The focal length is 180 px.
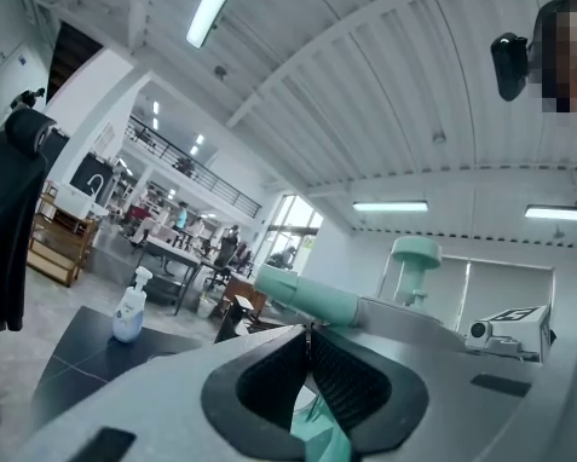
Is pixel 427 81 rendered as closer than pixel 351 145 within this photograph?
Yes

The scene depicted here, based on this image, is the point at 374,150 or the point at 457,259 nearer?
the point at 374,150

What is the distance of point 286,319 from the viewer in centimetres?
348.5

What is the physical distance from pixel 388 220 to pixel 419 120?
7.878 ft

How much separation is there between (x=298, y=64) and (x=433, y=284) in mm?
4164

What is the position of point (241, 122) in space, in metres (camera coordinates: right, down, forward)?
(-0.750, -1.683, 2.590)

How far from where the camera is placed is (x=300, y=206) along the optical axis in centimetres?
518.8

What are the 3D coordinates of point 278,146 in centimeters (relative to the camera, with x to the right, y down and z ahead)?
(-16.9, -137.5, 284.3)

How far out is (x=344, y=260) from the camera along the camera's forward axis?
4478 millimetres

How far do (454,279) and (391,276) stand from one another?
132.2 centimetres

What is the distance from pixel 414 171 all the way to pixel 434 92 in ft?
3.650

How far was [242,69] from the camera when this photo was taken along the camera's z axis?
66.35 inches

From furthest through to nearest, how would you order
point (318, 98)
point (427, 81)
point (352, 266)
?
1. point (352, 266)
2. point (318, 98)
3. point (427, 81)

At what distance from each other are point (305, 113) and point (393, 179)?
147.6cm

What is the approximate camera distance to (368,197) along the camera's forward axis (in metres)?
3.102

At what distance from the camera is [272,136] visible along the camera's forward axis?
2648 mm

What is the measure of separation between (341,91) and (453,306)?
3.932 m

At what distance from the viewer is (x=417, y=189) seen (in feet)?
6.712

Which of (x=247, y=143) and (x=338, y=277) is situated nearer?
(x=247, y=143)

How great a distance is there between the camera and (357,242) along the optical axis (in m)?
4.427

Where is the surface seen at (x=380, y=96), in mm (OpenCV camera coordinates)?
(852, -1299, 1389)

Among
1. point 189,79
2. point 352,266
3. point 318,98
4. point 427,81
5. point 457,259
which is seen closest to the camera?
point 427,81

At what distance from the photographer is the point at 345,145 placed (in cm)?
222.5
